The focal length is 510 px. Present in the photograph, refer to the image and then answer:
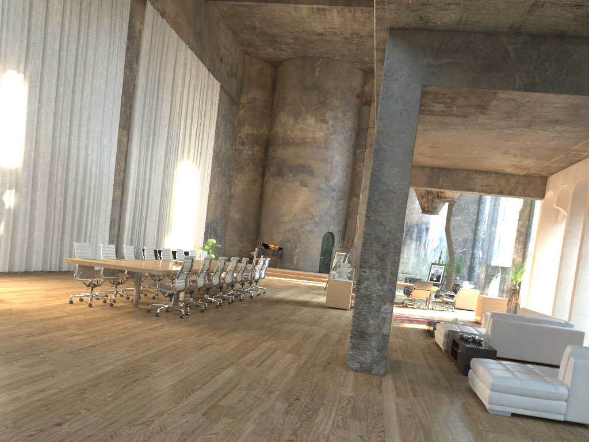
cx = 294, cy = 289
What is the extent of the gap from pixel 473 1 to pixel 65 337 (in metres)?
5.55

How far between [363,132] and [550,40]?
23.7m

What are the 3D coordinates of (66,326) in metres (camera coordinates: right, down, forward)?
(-2.93, 0.47, 6.50)

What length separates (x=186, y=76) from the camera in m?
19.7

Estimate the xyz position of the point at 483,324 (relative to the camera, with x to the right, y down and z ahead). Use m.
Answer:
(3.88, 0.73, 10.39)

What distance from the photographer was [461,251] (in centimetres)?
1915

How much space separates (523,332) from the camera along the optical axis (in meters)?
7.74

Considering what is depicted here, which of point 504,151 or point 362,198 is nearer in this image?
point 504,151

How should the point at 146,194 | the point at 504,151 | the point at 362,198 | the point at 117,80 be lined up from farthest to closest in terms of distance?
the point at 362,198, the point at 146,194, the point at 117,80, the point at 504,151

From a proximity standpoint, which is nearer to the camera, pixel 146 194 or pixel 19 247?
pixel 19 247

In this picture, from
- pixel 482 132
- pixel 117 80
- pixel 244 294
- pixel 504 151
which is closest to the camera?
pixel 482 132

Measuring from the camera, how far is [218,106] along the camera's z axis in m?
24.2

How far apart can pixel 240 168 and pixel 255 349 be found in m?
22.8

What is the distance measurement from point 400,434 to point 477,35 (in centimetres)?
431

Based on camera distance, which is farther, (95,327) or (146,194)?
(146,194)

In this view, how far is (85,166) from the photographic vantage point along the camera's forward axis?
13.9 meters

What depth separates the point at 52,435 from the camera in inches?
121

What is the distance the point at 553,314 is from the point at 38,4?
43.7ft

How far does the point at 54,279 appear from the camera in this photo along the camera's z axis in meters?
11.7

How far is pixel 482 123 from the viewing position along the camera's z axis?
869 centimetres

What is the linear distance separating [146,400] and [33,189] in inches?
396

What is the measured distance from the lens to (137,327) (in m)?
7.00

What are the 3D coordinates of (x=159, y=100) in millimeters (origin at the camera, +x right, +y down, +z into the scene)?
(-4721, -6582, 17618)
